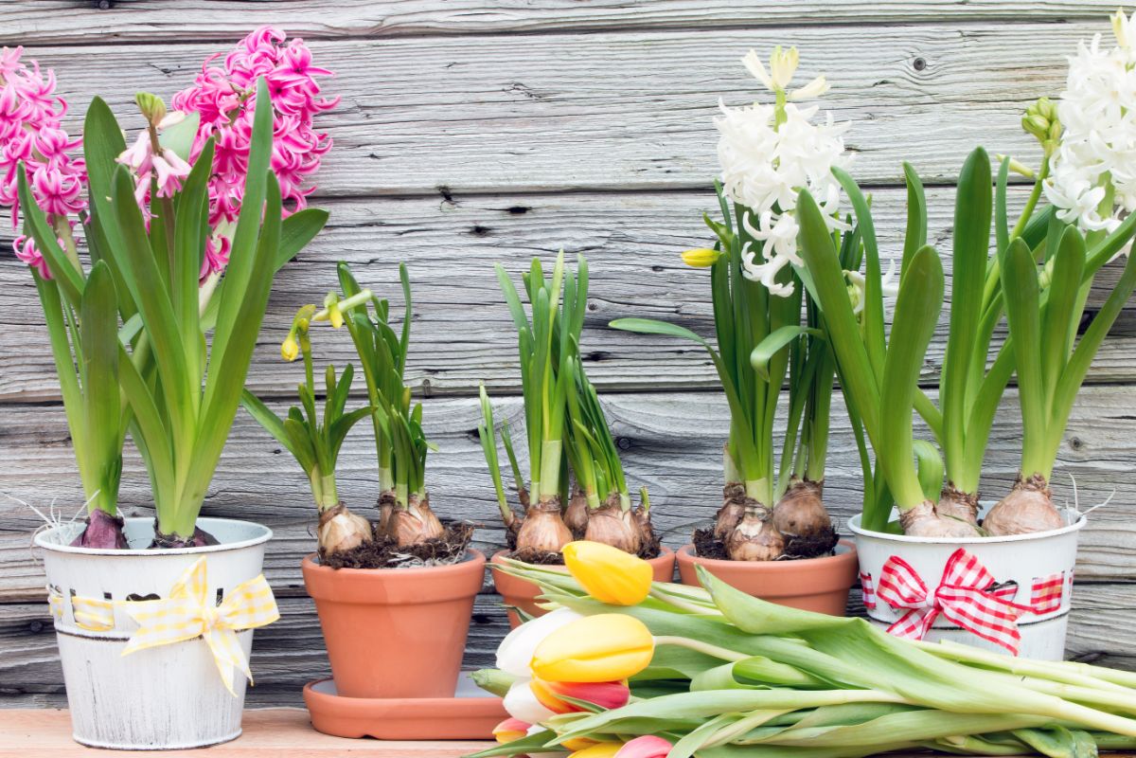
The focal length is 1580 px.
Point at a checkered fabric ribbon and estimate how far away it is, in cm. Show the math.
Pixel: (182, 616)
Edges: (50, 607), (277, 619)
Size in the image = √((277 - 50)² + (619 - 607)²) = 227 px
Physical size ≈ 14.5 cm
Distance = focal length × physical size / size in the image = 1580 × 14.5 / 227 = 100.9 cm
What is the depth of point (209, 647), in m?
1.019
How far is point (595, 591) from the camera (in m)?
0.913
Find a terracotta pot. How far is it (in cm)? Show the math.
Pixel: (530, 592)
Edges: (500, 592), (674, 565)
Size in the image = √((674 - 500)² + (592 - 565)²) = 176 px
Physical size ≈ 11.7 cm
Distance = focal length × physical size / size in the image = 1580 × 11.7 / 176 = 105.0 cm
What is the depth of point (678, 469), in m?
1.188
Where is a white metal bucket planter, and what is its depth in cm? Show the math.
Pixel: (151, 673)
Edges: (147, 518), (147, 748)
Size in the image = 748 - 518 = 230 px
Physical size ≈ 14.8 cm
Distance = focal length × physical size / size in the image = 1580 × 14.8 / 230 = 101.7 cm
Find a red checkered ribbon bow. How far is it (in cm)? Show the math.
Pixel: (952, 600)
Edges: (879, 585), (1032, 609)
Size in the image = √((1032 - 879)² + (609 - 585)²) = 155 px
Physical size ≈ 9.5 cm
Distance = focal length × physical size / size in the image = 1580 × 9.5 / 155 = 96.8 cm
